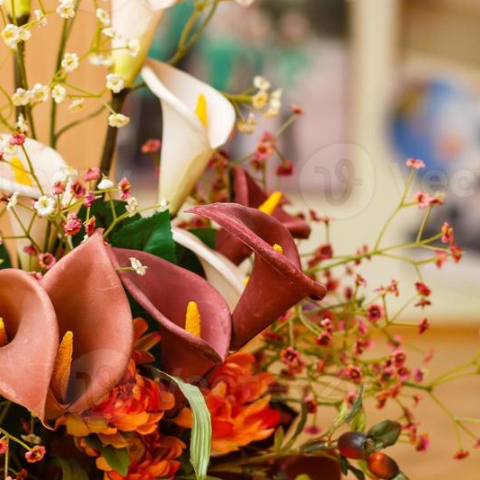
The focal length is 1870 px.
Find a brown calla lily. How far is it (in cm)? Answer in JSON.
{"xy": [87, 326], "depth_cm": 91.9}
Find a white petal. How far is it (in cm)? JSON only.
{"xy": [185, 128], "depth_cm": 99.1}
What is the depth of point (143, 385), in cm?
93.2
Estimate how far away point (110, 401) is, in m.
0.924
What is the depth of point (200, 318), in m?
0.937
